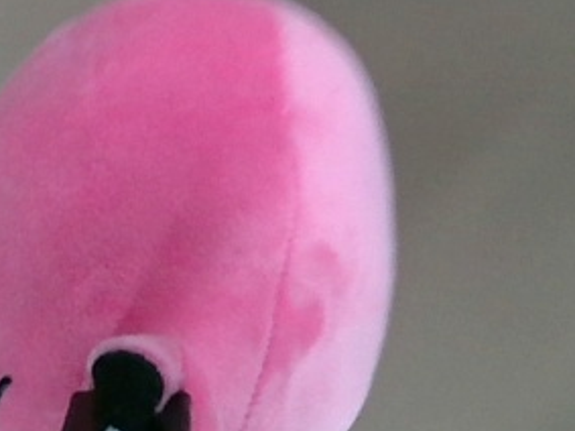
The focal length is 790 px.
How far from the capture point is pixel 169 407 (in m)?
0.149

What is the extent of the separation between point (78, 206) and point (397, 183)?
1.201ft

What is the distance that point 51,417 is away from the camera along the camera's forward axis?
0.161 metres

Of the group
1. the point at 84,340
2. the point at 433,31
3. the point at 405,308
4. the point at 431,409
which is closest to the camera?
the point at 84,340

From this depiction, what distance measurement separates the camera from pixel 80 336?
6.48 inches

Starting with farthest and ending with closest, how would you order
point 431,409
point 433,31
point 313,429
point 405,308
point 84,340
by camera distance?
point 431,409 > point 405,308 > point 433,31 > point 313,429 > point 84,340

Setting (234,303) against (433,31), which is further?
(433,31)

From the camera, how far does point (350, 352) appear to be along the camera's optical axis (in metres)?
0.197

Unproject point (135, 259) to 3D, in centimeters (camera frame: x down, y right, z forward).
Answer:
(0.9, -3.3, 16.9)

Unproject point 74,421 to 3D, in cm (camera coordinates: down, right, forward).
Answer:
(3.8, -4.0, 14.6)

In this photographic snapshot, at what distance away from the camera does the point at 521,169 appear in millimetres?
533

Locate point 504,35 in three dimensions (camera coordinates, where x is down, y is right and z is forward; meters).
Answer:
(-0.110, 0.130, 0.488)

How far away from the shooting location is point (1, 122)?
185 mm

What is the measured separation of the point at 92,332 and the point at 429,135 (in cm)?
37.6

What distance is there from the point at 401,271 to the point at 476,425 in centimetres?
15.5

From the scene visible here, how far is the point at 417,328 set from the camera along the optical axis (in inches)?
22.67

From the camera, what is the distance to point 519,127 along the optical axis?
519mm

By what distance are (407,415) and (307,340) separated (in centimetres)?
45.3

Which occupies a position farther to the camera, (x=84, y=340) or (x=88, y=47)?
(x=88, y=47)

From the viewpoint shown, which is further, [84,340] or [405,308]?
[405,308]

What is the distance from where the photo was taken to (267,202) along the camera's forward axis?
0.174 meters

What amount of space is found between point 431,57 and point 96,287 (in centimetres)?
36.1

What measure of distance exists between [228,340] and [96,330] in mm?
28
